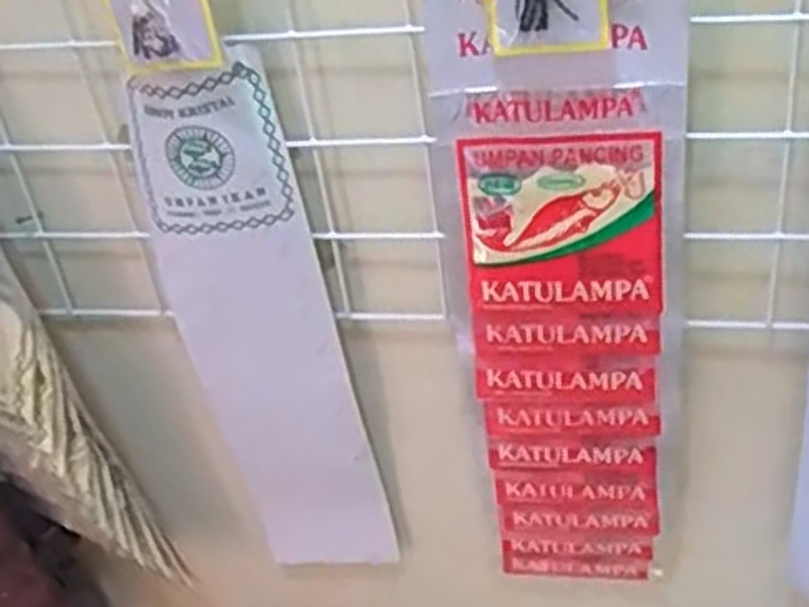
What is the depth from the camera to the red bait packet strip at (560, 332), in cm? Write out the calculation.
Edge pixels: (560, 92), (560, 575)
Real span across the line of sight ≈ 27.3 cm
Span in pixels = 575 − 92 = 483 px
Focal length ≈ 990 px
Distance = focal length × real span ÷ span in pixels = 990 × 27.3 ÷ 483 = 56.0 cm
